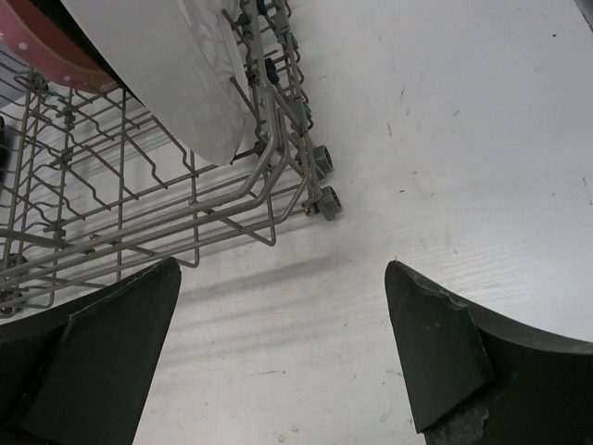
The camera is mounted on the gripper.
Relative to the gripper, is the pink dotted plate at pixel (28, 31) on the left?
Yes
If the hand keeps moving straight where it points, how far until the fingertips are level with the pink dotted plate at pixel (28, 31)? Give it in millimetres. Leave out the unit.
302
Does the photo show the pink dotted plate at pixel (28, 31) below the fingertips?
No
